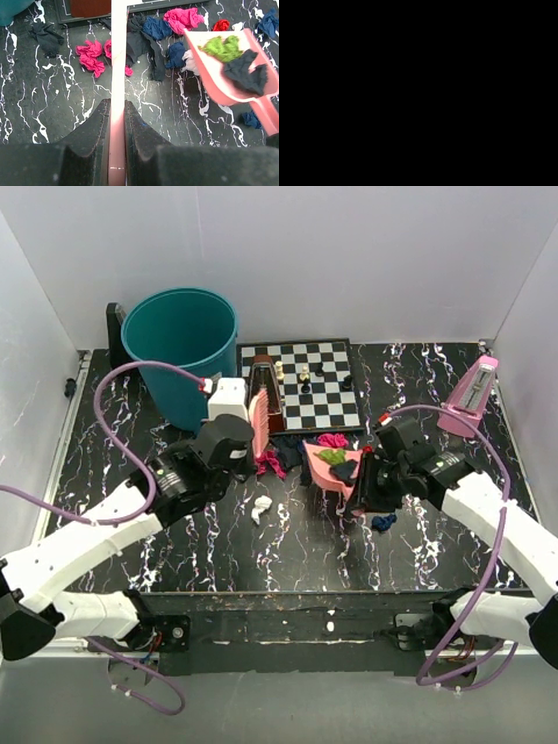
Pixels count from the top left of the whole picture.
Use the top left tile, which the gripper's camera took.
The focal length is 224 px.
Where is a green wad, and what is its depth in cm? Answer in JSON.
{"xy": [222, 47], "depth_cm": 31.5}
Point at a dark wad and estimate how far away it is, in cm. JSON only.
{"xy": [244, 73], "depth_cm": 32.0}
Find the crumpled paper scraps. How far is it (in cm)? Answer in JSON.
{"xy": [182, 19], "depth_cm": 41.5}
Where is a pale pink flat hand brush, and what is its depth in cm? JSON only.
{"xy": [119, 37], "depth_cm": 14.2}
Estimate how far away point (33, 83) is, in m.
0.384
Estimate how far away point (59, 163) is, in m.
0.038
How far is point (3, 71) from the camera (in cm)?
38.2
